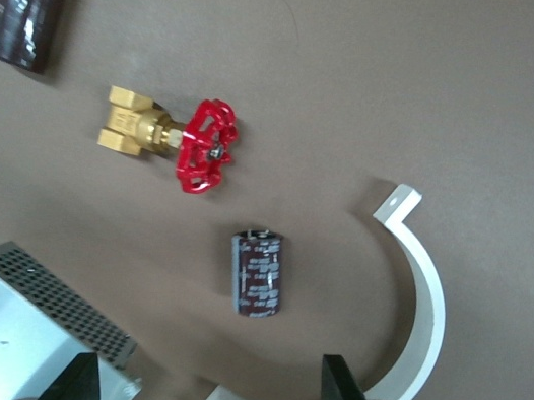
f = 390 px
Would it be wrong to deny that the white bracket at pixel (418, 316) is to the right of the electrolytic capacitor at pixel (257, 274), from the camera's perspective? yes
From the camera's view, to catch the electrolytic capacitor at pixel (257, 274) before it topples sideways into the white bracket at pixel (418, 316), put the support on its left or right side? right
Should a person facing the camera turn right to look at the grey metal box at pixel (9, 326)? yes
